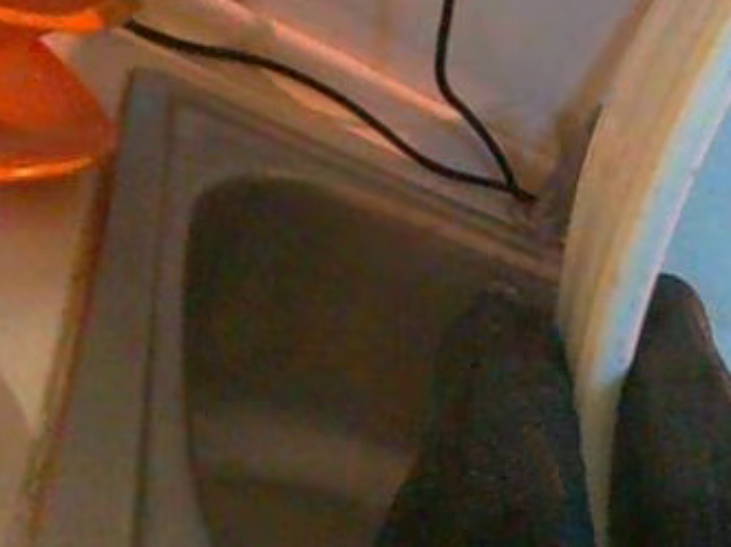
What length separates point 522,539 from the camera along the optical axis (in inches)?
2.33

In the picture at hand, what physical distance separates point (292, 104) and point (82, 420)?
320 millimetres

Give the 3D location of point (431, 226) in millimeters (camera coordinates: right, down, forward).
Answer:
(37, -26, 492)

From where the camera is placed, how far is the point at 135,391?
0.246m

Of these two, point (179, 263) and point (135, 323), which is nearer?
point (135, 323)

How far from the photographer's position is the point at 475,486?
2.47 inches

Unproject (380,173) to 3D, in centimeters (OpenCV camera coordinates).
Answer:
(0.9, -5.6, 50.0)

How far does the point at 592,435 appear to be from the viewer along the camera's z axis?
76mm

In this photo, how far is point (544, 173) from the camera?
572 millimetres

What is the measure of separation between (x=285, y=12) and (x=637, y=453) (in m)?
0.471

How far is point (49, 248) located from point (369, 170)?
0.755 ft

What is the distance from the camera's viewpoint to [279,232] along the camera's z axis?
44.5cm

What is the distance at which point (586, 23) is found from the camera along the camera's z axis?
1.727 ft

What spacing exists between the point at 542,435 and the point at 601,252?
0.053ft

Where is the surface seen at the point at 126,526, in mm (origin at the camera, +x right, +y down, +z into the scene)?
(-51, 55, 203)

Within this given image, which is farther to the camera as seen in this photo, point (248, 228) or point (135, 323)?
point (248, 228)

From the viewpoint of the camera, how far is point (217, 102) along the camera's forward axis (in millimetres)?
463

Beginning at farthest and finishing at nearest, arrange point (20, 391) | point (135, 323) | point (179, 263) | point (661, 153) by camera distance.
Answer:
point (179, 263) > point (135, 323) > point (20, 391) > point (661, 153)

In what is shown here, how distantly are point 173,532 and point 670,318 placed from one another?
16.0 centimetres

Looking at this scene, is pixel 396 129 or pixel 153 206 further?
pixel 396 129

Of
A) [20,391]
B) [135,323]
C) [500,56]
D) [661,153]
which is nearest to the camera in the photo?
[661,153]

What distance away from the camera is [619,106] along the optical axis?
77 mm

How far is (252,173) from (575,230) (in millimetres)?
352
